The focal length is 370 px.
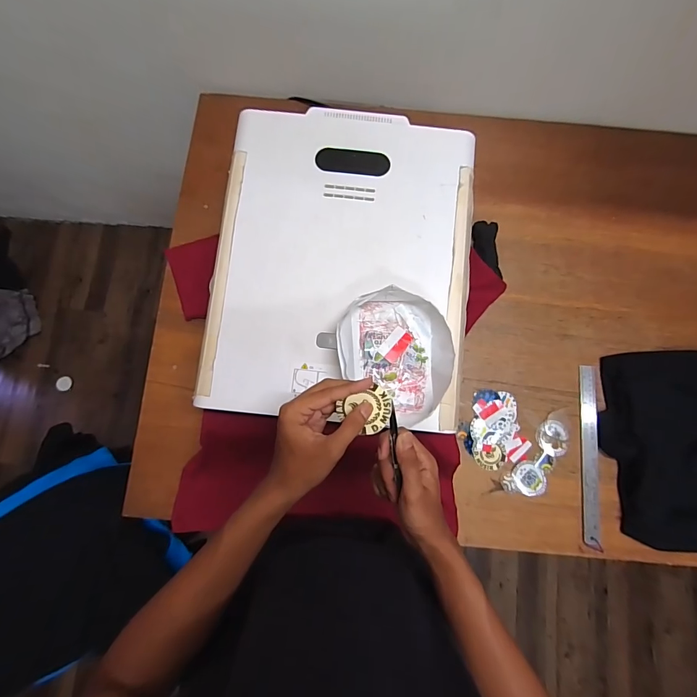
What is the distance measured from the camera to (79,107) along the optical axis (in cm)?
145.3

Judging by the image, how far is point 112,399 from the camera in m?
1.495

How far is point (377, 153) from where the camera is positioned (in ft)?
2.047

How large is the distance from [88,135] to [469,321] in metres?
1.716

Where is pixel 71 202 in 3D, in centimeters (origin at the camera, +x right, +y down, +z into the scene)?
(-120.6, -63.7, 163.3)

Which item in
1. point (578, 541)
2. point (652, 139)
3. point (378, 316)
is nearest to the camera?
point (378, 316)

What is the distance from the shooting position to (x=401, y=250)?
599 millimetres

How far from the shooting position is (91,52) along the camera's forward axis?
1.390 meters

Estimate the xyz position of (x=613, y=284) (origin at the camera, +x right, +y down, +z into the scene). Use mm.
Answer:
(540, -130, 764)

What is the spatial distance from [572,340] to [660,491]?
0.314m

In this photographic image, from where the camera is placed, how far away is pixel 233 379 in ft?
1.864

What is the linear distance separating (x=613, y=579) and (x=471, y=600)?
58.31 inches

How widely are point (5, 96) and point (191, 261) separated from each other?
1.345m

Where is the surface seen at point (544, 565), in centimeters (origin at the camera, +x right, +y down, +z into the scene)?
(73.8, 81.7, 141.0)

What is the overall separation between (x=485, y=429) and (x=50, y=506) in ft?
2.994

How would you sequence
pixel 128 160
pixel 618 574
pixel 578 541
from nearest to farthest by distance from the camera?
pixel 578 541 < pixel 618 574 < pixel 128 160

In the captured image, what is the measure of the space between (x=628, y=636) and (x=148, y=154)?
2740mm

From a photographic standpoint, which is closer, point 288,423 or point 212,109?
point 288,423

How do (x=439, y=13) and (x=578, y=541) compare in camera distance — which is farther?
(x=439, y=13)

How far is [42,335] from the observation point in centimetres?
153.1

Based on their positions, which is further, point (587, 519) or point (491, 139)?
point (491, 139)

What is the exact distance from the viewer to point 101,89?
1471 mm

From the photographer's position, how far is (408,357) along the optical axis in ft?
1.851
